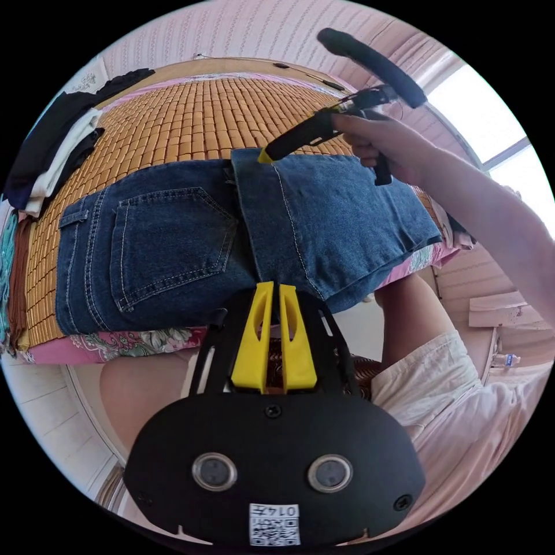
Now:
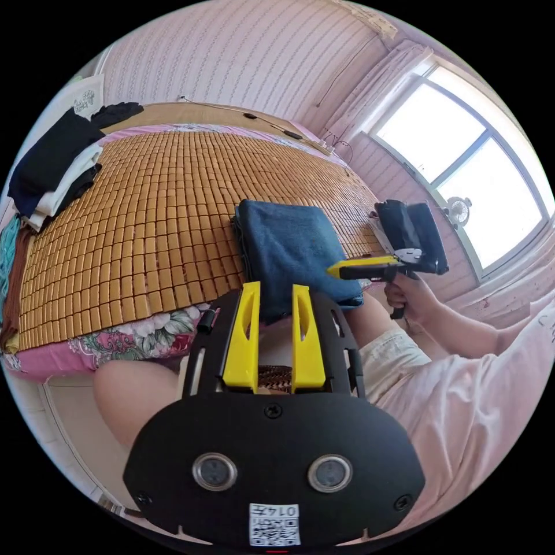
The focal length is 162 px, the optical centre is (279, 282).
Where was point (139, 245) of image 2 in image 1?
hidden
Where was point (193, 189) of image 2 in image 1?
[216, 132]
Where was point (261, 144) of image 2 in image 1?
[298, 89]
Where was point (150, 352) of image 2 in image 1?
[161, 347]
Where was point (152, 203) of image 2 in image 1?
[160, 153]
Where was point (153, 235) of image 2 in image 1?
hidden
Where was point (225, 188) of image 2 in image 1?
[257, 131]
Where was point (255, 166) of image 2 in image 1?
[295, 109]
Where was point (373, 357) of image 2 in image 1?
[424, 366]
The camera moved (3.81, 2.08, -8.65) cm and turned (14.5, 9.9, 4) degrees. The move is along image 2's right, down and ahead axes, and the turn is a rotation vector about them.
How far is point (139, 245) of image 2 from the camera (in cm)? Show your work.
Same point in image 1: hidden, so can't triangulate
Depth by eye ≈ 23.3 cm
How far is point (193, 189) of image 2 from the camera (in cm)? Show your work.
Same point in image 1: (216, 132)
Lens distortion: too large to triangulate
Depth by eye ≈ 34.8 cm
